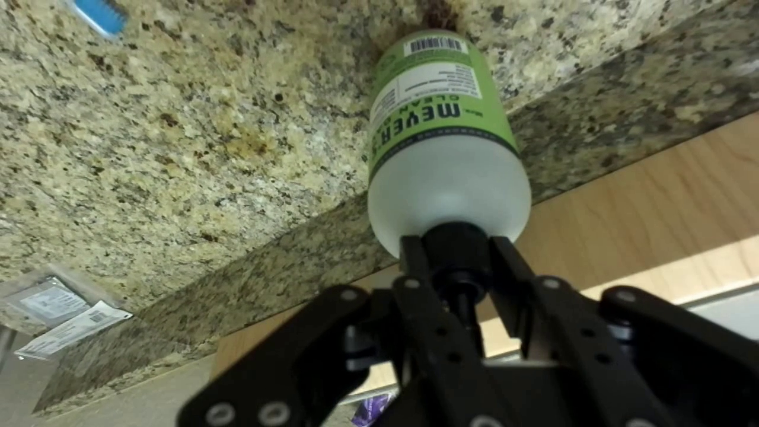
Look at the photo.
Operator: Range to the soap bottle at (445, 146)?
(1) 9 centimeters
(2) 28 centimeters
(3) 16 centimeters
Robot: 3
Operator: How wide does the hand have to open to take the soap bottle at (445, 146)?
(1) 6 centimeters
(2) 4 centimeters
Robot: 1
